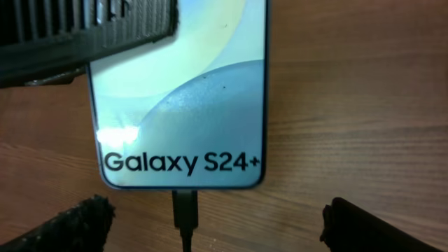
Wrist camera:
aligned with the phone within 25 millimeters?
No
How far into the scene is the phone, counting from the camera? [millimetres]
89
